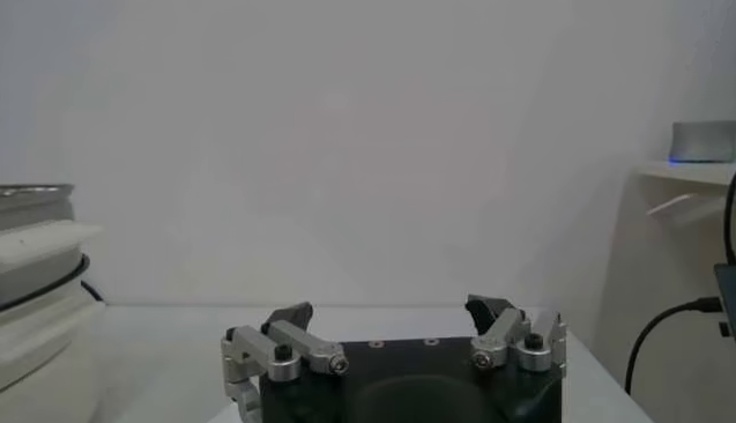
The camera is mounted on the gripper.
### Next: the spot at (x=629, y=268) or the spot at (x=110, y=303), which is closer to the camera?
The spot at (x=629, y=268) is in front.

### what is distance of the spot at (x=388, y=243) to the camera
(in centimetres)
Around 58 centimetres.

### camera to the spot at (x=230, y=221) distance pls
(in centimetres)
That's 59 centimetres.

